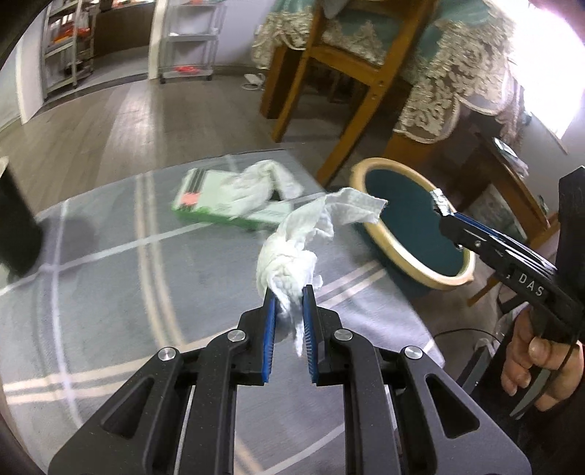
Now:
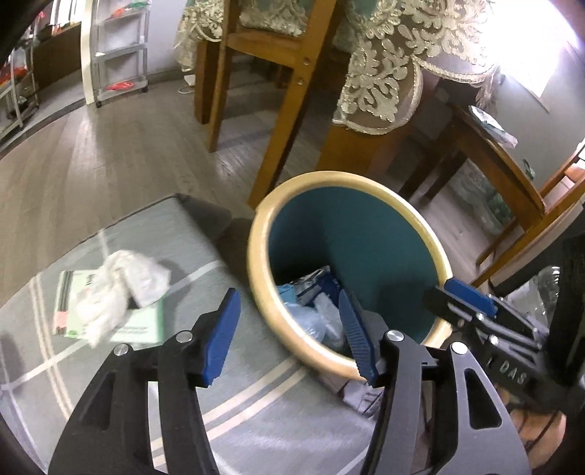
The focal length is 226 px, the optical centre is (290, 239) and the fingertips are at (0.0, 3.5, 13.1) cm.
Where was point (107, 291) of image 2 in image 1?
[255, 182]
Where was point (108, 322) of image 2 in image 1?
[253, 201]
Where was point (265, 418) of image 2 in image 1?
[362, 298]
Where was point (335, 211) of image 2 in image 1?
[392, 193]
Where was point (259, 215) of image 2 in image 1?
[358, 172]
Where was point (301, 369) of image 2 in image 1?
[383, 269]
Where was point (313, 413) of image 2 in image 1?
[392, 304]
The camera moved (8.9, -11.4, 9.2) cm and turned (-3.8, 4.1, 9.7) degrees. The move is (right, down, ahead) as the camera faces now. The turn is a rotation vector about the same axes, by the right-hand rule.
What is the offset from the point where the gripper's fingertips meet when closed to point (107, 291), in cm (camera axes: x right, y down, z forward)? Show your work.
In image 1: (255, 182)
Lens distortion: too large to triangulate
Estimated depth ≈ 13.8 cm
Right of the camera ≈ -15.2 cm
Down from the camera ≈ 4.4 cm
From the fingertips = (right, down, depth) - fingertips = (-15.2, 4.4, 13.8) - (0.0, 3.5, 13.1) = (-15.2, 0.9, 0.7) cm
Between the fingers? no
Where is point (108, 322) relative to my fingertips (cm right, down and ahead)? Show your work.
In image 1: (253, 201)
Lens distortion: too large to triangulate
Estimated depth ≈ 13.3 cm
Right of the camera ≈ -15.2 cm
Down from the camera ≈ 7.0 cm
From the fingertips = (right, down, depth) - fingertips = (-15.2, 7.0, 13.3) - (0.0, 3.5, 13.1) = (-15.2, 3.5, 0.2) cm
Between the fingers? no
